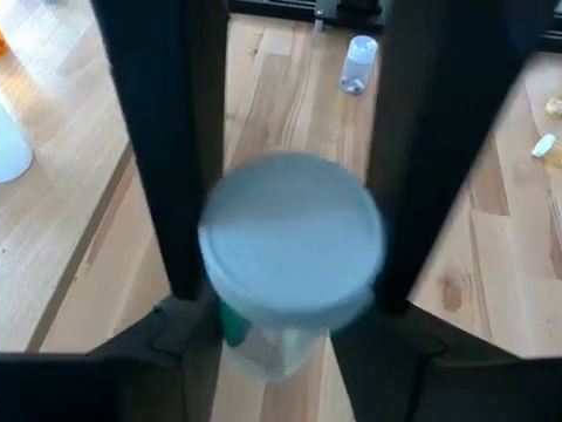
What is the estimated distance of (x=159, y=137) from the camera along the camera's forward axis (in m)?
0.06

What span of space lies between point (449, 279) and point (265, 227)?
34.6 centimetres

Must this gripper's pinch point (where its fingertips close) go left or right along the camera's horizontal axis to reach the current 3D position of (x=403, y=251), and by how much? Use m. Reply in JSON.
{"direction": "right", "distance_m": 0.021}

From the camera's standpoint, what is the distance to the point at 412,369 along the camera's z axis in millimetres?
63

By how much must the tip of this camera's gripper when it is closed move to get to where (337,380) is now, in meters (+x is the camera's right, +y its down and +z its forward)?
(0.046, 0.119, 0.204)

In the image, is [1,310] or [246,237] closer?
[246,237]

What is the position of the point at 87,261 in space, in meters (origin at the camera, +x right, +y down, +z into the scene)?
(-0.186, 0.049, 0.347)

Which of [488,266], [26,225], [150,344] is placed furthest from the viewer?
[488,266]

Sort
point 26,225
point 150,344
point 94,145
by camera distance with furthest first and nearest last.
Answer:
point 94,145 > point 26,225 > point 150,344

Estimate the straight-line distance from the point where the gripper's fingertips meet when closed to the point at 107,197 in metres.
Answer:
0.16

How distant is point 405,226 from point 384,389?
3.1 cm

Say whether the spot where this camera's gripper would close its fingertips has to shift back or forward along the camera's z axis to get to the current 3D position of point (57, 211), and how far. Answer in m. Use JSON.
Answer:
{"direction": "forward", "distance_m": 0.097}

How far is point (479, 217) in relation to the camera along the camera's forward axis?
411 millimetres

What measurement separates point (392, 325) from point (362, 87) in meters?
0.47

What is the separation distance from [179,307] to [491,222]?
0.41 meters

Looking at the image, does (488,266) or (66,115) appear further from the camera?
(488,266)

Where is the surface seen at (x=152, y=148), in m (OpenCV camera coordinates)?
(-0.021, -0.010, 0.061)

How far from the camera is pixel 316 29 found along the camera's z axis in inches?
22.60

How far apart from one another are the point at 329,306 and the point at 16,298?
18.4 centimetres

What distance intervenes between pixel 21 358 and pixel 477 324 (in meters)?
0.38

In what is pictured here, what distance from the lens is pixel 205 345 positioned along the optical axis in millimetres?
74

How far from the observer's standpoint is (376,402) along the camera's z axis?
7.6 centimetres

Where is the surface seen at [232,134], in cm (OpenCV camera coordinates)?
(-5.9, -9.1, 45.0)

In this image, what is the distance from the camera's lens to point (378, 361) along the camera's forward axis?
0.07m

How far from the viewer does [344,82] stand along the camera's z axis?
505 millimetres

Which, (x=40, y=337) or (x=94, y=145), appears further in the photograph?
(x=94, y=145)

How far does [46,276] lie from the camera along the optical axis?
0.19m
